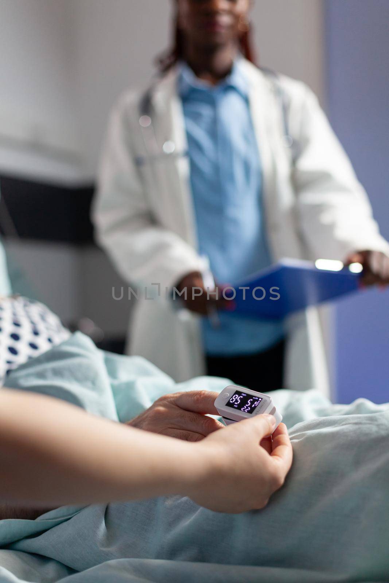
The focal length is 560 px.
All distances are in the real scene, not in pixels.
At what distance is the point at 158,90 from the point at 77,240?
1.00 metres

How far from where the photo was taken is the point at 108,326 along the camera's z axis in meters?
2.16

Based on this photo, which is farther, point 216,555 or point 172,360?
point 172,360

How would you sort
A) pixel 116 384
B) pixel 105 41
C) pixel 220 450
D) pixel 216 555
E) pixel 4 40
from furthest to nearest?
pixel 105 41 → pixel 4 40 → pixel 116 384 → pixel 216 555 → pixel 220 450

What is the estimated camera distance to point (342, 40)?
1507mm

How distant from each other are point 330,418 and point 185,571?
0.53 ft

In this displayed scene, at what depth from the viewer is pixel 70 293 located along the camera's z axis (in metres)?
2.17

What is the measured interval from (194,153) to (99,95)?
105cm

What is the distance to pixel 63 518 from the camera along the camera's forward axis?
490 mm

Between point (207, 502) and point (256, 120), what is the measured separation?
1.03 metres

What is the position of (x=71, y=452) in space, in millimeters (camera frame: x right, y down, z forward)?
(-63, 83, 287)

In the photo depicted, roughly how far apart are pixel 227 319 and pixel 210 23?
0.62 metres

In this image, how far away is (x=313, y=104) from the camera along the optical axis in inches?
51.1

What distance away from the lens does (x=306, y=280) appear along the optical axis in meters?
0.91

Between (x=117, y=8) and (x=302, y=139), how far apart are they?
109 centimetres

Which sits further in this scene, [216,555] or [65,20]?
[65,20]

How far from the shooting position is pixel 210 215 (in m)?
1.22

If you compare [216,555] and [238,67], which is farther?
[238,67]

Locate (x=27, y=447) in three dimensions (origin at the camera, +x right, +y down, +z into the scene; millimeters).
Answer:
(-84, 79, 281)

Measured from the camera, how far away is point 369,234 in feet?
3.45

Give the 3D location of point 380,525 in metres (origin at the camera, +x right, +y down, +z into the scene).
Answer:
(0.12, 0.15, 0.35)

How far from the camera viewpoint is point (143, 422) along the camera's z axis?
0.51 metres

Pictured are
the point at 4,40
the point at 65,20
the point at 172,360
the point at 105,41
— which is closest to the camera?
the point at 4,40
